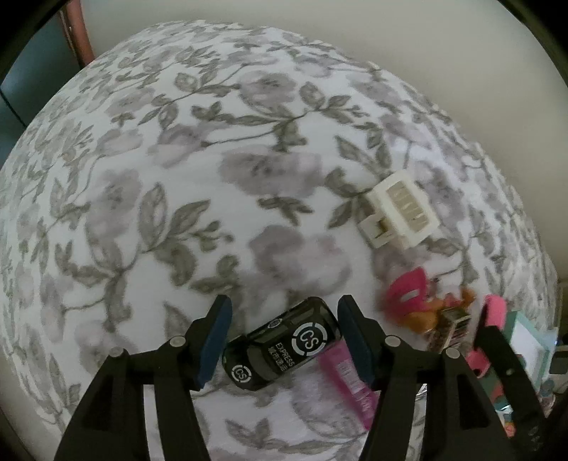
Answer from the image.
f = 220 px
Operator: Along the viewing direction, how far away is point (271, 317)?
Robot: 130 millimetres
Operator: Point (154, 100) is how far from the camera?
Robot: 171 millimetres
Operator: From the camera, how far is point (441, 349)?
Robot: 95 millimetres
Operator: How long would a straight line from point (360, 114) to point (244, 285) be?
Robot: 200 millimetres
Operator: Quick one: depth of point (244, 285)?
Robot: 133 millimetres
